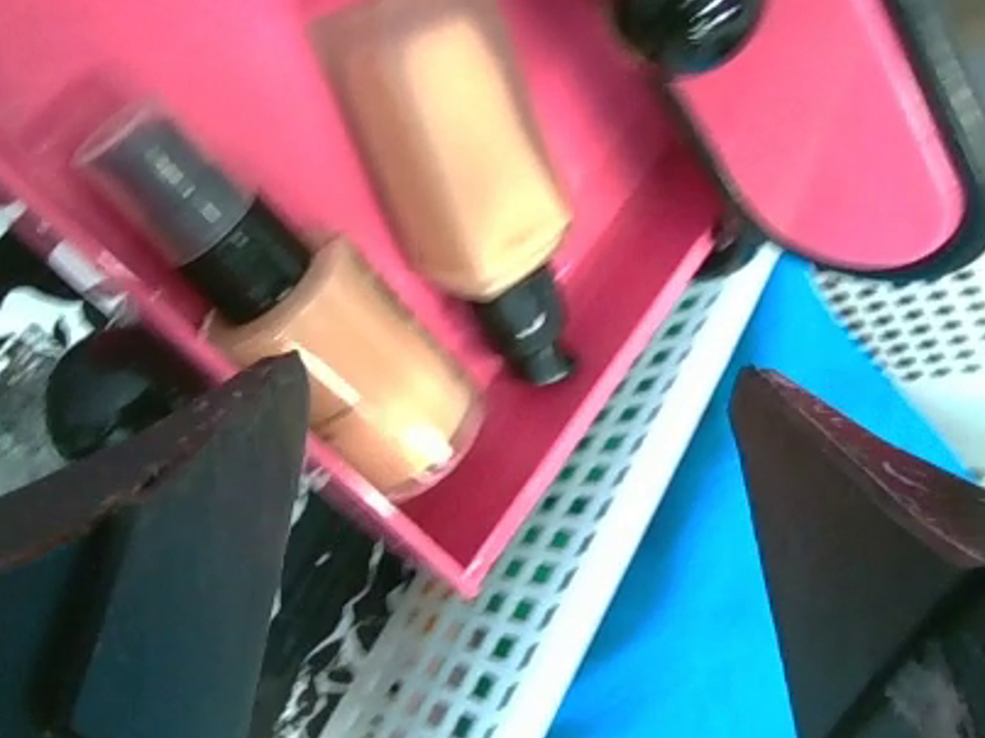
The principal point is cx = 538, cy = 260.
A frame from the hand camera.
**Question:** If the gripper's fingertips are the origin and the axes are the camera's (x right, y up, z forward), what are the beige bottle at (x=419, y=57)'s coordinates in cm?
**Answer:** (-2.3, 6.1, 4.9)

